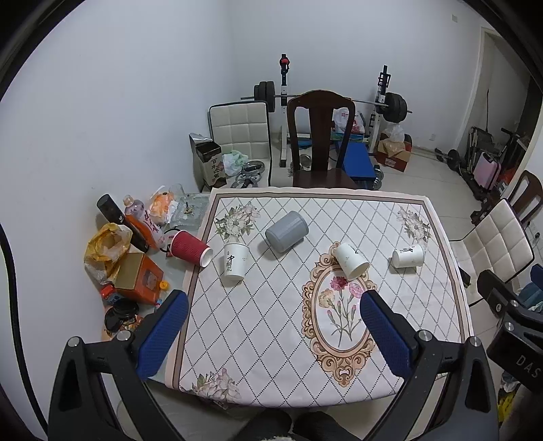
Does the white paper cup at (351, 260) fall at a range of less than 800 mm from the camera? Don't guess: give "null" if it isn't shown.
Yes.
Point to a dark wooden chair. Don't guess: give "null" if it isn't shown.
(319, 139)
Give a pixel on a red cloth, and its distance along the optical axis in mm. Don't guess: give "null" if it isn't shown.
null
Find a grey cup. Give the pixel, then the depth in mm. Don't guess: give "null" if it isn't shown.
(287, 231), 556 mm
